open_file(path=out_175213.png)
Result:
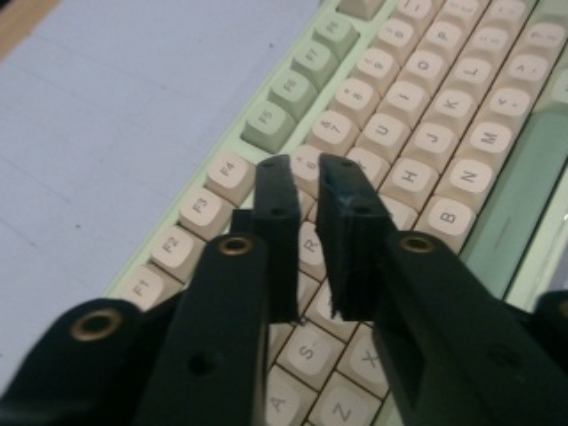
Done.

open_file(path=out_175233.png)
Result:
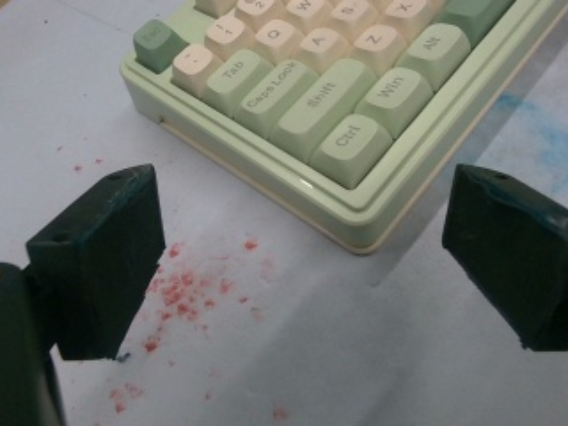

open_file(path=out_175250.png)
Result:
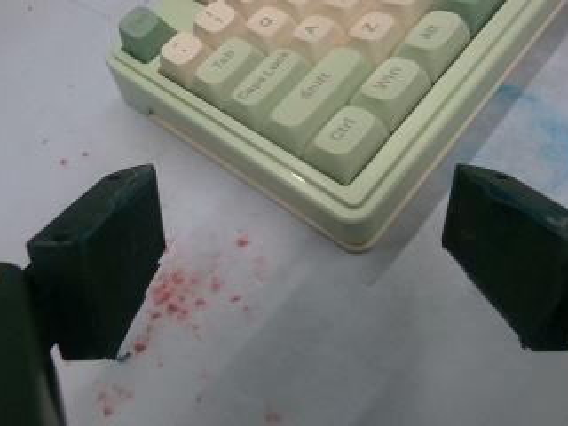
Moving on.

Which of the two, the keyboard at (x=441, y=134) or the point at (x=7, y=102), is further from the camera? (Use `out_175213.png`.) the point at (x=7, y=102)
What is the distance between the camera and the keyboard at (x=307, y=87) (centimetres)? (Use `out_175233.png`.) about 14.0 centimetres
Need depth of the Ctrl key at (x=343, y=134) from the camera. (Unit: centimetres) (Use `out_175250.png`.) about 11.6 centimetres
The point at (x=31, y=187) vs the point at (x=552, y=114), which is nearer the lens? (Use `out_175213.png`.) the point at (x=552, y=114)
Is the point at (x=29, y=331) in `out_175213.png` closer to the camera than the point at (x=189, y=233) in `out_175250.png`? no
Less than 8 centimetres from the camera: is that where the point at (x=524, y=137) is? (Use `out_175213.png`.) no
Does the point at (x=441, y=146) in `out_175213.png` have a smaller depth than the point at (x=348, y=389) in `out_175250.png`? no
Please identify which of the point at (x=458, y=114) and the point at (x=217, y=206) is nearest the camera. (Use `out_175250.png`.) the point at (x=458, y=114)
